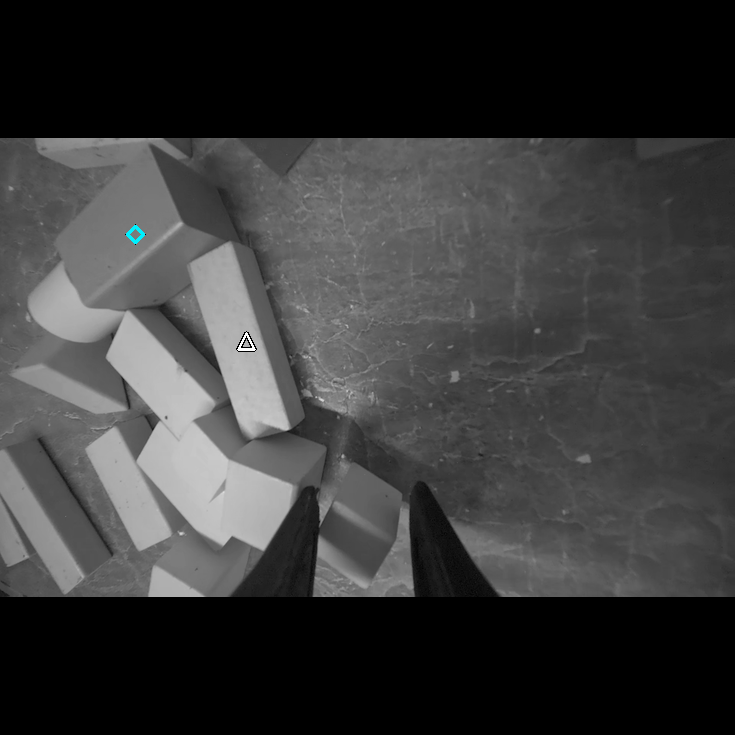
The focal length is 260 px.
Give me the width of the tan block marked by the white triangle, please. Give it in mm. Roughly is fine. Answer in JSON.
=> {"result_mm": 28}
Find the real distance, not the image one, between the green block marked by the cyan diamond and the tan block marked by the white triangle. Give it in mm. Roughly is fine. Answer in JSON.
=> {"result_mm": 52}
